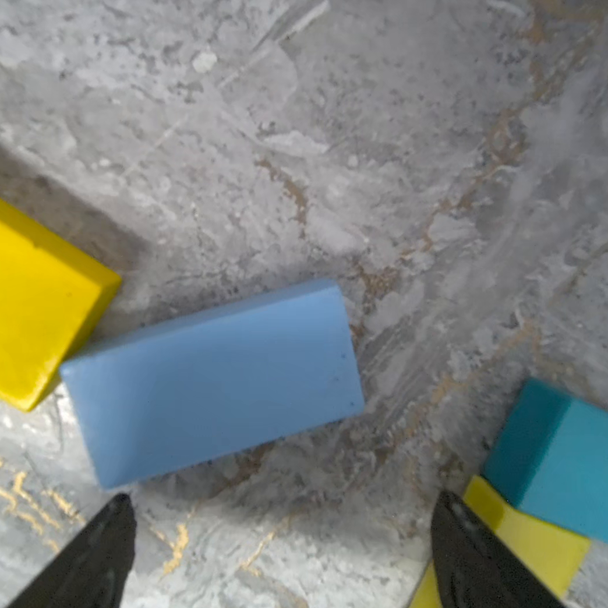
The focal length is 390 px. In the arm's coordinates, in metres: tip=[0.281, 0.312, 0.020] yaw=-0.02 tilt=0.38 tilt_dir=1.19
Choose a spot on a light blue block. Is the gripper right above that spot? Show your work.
Light blue block: pixel (237, 375)
Where the gripper would land: (287, 493)
Offset right in the image ≈ -0.013 m
Offset up in the image ≈ 0.037 m
Image right, in the arm's axes = (cos(yaw), sin(yaw)) = (cos(-0.02), sin(-0.02)) = (1.000, -0.020)
Image up, in the arm's axes = (-sin(yaw), cos(yaw)) = (0.020, 1.000)
Move = offset right * image right + offset up * image up = -0.013 * (1.000, -0.020) + 0.037 * (0.020, 1.000) = (-0.012, 0.037) m
New position = tip + move = (0.281, 0.312) + (-0.012, 0.037) = (0.269, 0.349) m
Length of the move = sqrt((-0.012)^2 + 0.037^2) = 0.039 m
Lined up (within 0.02 m)? 0.039 >= 0.02, so no
